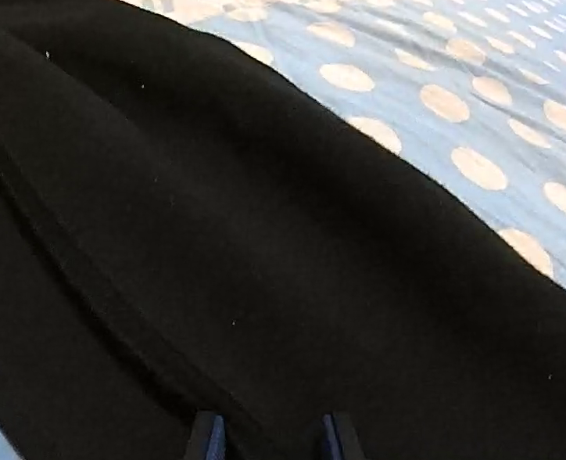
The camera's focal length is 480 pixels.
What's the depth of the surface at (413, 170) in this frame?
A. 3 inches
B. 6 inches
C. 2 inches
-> B. 6 inches
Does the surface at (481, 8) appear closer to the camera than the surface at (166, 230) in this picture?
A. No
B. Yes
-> A. No
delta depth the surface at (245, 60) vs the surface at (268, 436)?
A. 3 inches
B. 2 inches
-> A. 3 inches
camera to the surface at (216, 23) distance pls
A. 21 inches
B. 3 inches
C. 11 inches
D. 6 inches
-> C. 11 inches
